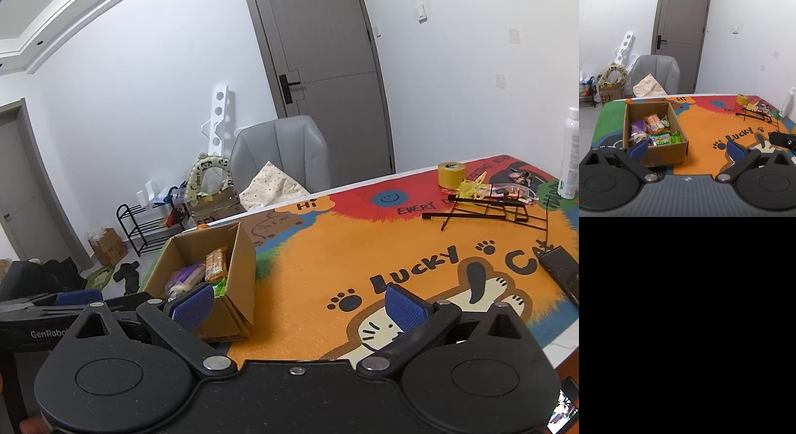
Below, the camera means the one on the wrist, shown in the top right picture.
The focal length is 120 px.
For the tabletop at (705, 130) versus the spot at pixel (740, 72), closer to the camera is the tabletop at (705, 130).
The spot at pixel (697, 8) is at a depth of 1.61 m.
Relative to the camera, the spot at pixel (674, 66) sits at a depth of 1.14 m.
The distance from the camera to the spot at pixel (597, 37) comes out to 1.31 m.
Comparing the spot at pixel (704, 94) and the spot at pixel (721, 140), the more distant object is the spot at pixel (704, 94).
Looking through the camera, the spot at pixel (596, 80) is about 1.40 m away.
